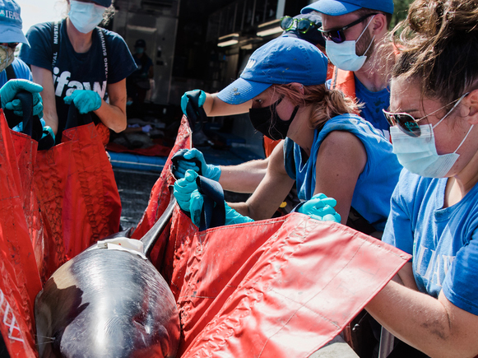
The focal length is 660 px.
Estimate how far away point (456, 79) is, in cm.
104.5
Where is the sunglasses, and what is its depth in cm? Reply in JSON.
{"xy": [415, 122], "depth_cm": 108.8}
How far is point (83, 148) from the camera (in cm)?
174.5
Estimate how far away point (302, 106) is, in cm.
156.7
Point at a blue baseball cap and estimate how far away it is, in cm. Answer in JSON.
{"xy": [277, 69], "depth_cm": 155.0}
